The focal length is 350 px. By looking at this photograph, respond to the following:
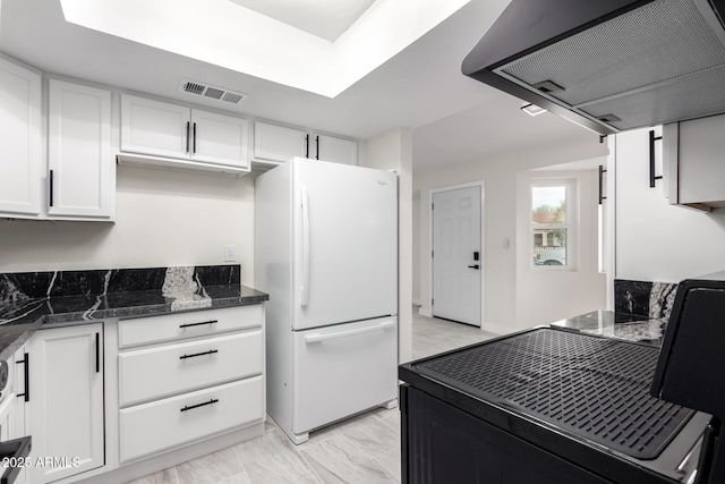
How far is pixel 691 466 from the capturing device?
1.50ft

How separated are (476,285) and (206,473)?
3997mm

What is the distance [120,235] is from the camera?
225 cm

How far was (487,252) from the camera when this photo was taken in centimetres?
481

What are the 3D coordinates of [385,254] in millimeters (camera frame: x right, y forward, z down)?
(168, 2500, 90)

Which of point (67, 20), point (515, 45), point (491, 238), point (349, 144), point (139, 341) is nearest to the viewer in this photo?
point (515, 45)

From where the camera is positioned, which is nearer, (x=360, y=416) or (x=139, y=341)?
(x=139, y=341)

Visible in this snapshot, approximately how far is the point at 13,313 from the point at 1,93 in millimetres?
1041

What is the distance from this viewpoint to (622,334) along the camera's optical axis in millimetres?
1171

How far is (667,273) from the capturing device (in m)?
1.57

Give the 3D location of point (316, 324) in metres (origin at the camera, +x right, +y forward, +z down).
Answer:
(-0.29, 2.18, 0.52)

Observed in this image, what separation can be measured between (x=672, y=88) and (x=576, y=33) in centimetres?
38

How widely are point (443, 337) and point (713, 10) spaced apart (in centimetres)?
427

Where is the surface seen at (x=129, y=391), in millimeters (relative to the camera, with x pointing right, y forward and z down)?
(-1176, 1746, 755)

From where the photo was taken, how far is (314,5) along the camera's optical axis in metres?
1.82

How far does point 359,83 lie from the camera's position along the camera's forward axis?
1990 millimetres

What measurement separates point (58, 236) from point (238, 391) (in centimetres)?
143

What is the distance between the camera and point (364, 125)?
2.67 meters

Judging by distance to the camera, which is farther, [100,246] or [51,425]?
[100,246]

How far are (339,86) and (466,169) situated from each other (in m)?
3.40

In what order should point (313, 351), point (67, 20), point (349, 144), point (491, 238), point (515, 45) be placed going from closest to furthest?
point (515, 45)
point (67, 20)
point (313, 351)
point (349, 144)
point (491, 238)

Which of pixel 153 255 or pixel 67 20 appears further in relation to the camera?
pixel 153 255

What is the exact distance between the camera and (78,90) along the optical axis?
6.29ft
